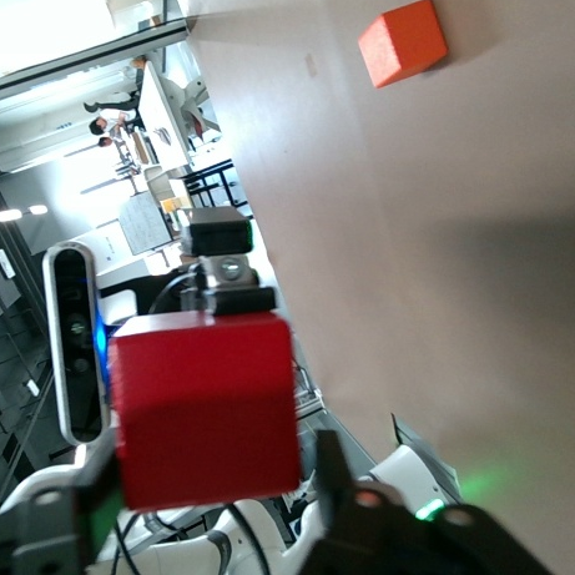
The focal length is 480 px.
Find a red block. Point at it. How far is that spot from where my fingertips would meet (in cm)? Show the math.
Where the fingertips would meet: pixel (227, 453), depth ≈ 16.4 cm
Red block: pixel (403, 41), depth ≈ 41.2 cm
Ahead = object depth - fingertip depth = 41.2 - 16.4 = 24.8 cm
Right of the fingertips ≈ 13.5 cm
Down from the fingertips ≈ -26.3 cm
Straight-line distance = √(ahead² + right² + down²) = √(24.8² + 13.5² + (-26.3)²) = 38.6 cm
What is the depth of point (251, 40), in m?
0.856
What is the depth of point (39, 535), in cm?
10.1
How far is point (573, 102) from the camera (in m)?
0.321
